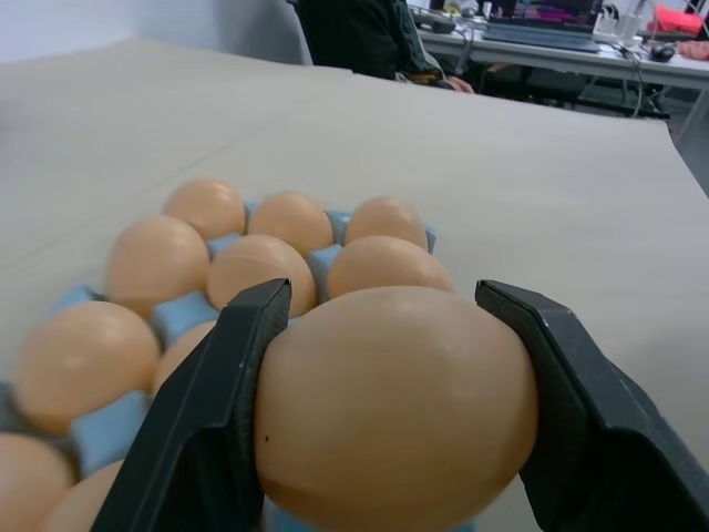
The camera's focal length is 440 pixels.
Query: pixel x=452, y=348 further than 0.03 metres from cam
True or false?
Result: True.
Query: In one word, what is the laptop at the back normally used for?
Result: Computing
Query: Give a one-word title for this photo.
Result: Eggs
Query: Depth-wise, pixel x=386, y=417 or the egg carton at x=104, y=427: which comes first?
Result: Comparing pixel x=386, y=417 and the egg carton at x=104, y=427, the smaller distance from the camera belongs to pixel x=386, y=417.
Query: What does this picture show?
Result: A black gripper holds a brown egg above a blue carton of more eggs on a pale table, with a person and a laptop in the background.
